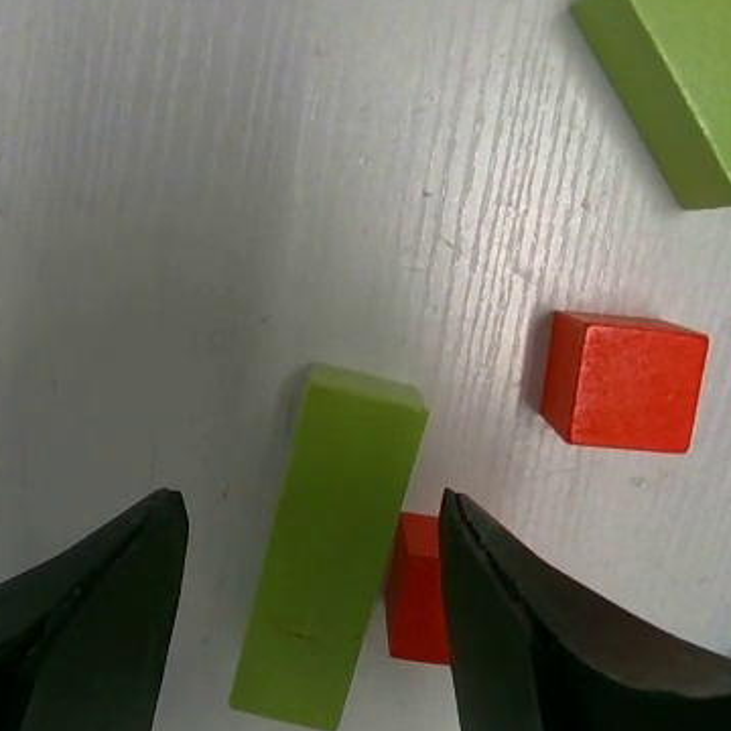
Suppose someone pokes the lime green block near (697, 37) so it slides right in the picture; does it go away from the centre or toward the centre of the frame?
away from the centre
If y counts upward from the bottom of the image, does max(y of the lime green block near (697, 37), y of the red cube near (624, 376)) equal the y of the lime green block near (697, 37)?
yes
A crop window starts centred on the image; to move it farther from the lime green block near (697, 37), should it slide left or right?
left
Scanning the photo bottom row first and moving up, which gets encountered earlier, the lime green block near (697, 37) or the red cube near (624, 376)?
the red cube
